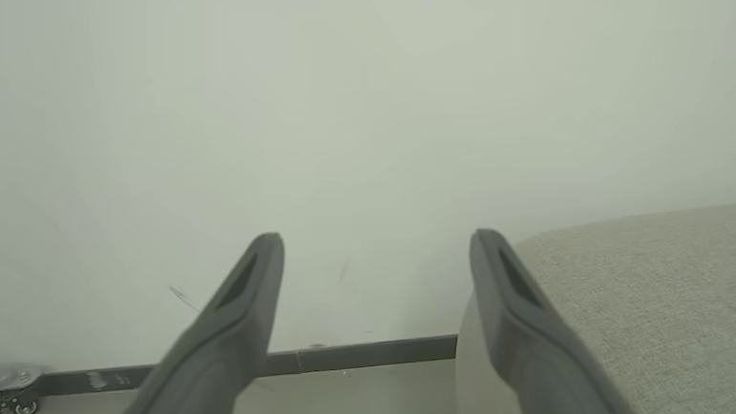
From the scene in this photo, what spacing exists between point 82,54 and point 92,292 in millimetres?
369

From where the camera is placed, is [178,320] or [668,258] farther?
[178,320]

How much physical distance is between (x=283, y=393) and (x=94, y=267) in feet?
1.207

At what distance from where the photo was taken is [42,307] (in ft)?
2.492

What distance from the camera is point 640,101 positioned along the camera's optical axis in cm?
61.5

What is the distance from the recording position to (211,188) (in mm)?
679

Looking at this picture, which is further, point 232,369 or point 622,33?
point 622,33

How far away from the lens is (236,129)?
0.646 metres

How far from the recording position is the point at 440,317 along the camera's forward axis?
761 mm

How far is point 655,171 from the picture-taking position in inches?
25.61

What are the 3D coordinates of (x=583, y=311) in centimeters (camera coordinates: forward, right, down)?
(31.4, 14.4, 7.0)

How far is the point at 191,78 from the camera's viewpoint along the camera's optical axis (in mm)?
623

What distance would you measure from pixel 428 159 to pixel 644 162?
11.22 inches

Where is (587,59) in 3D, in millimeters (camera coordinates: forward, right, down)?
(598, 262, -174)

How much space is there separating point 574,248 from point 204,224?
0.515 meters

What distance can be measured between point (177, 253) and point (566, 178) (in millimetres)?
578

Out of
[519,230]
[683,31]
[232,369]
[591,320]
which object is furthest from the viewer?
[519,230]

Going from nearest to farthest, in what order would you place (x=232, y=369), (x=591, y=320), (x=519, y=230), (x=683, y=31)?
1. (x=232, y=369)
2. (x=591, y=320)
3. (x=683, y=31)
4. (x=519, y=230)

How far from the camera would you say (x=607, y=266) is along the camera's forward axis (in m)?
0.352

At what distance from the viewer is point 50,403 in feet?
2.619

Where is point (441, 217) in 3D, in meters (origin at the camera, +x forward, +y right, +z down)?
(0.690, 0.106, 0.017)

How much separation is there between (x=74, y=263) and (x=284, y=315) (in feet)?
1.123

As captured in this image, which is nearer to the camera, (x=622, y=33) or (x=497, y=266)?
(x=497, y=266)
